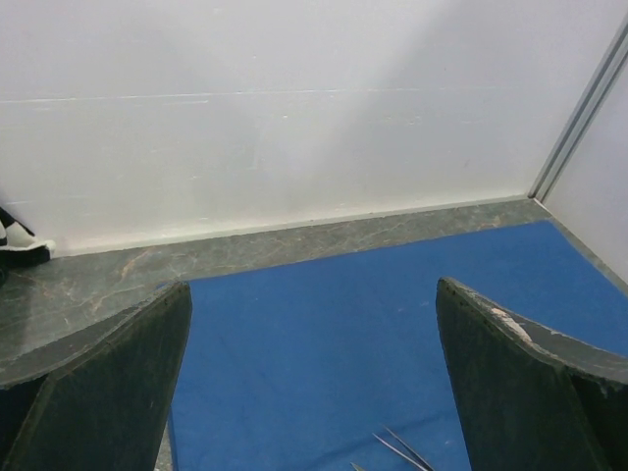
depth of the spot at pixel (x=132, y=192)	25.4 inches
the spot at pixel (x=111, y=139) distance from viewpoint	22.9 inches
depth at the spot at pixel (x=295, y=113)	25.2 inches
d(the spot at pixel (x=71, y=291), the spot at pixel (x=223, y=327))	8.9 inches
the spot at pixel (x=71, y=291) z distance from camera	23.6 inches
